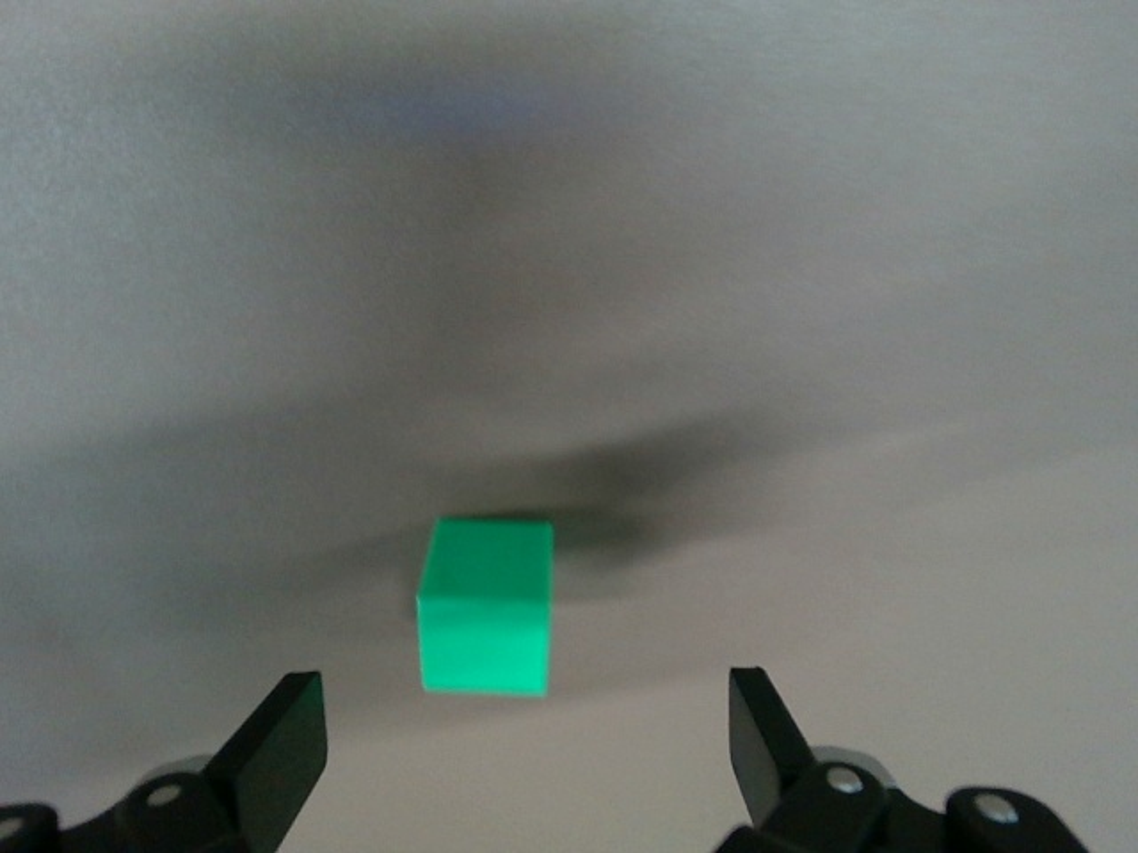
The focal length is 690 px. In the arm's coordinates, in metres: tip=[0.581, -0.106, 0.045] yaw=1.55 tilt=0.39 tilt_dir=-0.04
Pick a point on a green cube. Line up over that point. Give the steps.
Green cube: pixel (488, 576)
Where the gripper would land: (534, 577)
Error right in the picture ≈ -0.014 m
Error up in the picture ≈ -0.001 m
Picture right, in the arm's axes = (cos(yaw), sin(yaw)) = (cos(1.55), sin(1.55)) = (0.021, 1.000)
Picture up, in the arm's axes = (-sin(yaw), cos(yaw)) = (-1.000, 0.021)
Move = error right × picture right + error up × picture up = -0.014 × (0.021, 1.000) + (-0.001) × (-1.000, 0.021) = (0.001, -0.014) m
Target = tip + move = (0.581, -0.106) + (0.001, -0.014) = (0.582, -0.120) m
Distance to move = √(0.001² + (-0.014)²) = 0.014 m
Lined up to begin with (within 0.02 m)? 0.014 < 0.02, so yes
